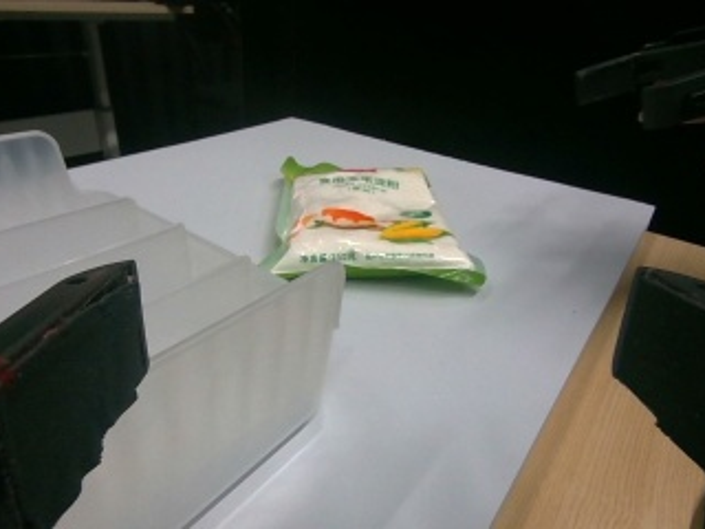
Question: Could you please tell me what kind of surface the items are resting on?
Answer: A white tabletop or sheet

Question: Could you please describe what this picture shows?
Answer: A white and green packet with orange and yellow pictures on it lies near a translucent divided plastic container, with dark gripper jaws at the edges of the view.

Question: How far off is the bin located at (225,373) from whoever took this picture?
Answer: about 0.151 m

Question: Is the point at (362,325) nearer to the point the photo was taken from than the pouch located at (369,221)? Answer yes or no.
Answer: yes

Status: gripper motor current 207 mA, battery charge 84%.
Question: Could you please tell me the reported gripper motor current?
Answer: 207 mA

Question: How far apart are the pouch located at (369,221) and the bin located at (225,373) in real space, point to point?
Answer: about 0.224 m

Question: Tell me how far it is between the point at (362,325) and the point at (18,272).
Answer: about 0.191 m

